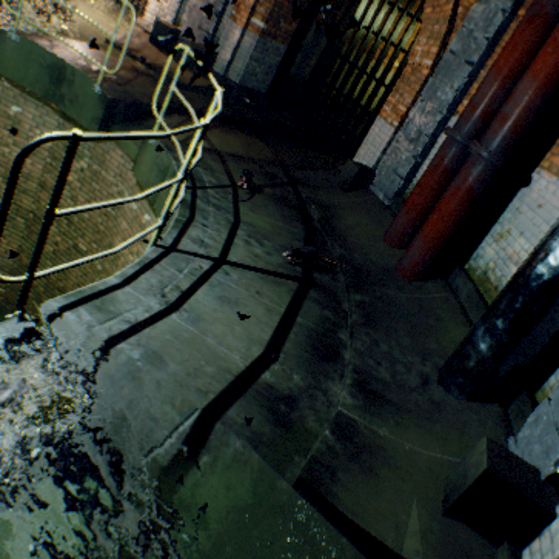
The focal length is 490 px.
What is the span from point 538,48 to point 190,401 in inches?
214

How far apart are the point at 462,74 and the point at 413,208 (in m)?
2.17

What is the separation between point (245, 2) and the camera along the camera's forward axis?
378 inches

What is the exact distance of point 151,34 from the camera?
9.97m

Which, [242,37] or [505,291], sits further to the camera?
[242,37]

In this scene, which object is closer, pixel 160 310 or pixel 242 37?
pixel 160 310

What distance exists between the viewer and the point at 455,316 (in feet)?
17.6

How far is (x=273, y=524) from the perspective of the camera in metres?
2.87

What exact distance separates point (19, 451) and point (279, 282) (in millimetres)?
2677

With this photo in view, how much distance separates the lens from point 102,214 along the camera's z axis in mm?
8416

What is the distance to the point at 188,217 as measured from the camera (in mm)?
5333

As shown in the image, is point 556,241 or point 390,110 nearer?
point 556,241

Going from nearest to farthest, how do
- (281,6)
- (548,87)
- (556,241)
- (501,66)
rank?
1. (556,241)
2. (548,87)
3. (501,66)
4. (281,6)

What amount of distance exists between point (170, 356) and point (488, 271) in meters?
3.86

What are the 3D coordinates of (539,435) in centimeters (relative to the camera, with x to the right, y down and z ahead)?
(183, 109, 326)

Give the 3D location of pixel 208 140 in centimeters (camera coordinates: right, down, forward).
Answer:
(-111, -231, 835)

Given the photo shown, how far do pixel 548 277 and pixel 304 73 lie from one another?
33.7 feet

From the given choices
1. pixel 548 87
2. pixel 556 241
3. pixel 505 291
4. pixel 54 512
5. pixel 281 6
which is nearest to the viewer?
pixel 54 512

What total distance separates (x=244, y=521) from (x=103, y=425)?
951 mm

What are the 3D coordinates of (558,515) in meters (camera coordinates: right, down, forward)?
(1.64, 1.38, 2.73)

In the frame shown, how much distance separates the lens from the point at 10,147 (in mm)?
8744

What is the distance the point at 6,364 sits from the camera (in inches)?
123

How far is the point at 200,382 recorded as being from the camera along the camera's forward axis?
3.47 metres
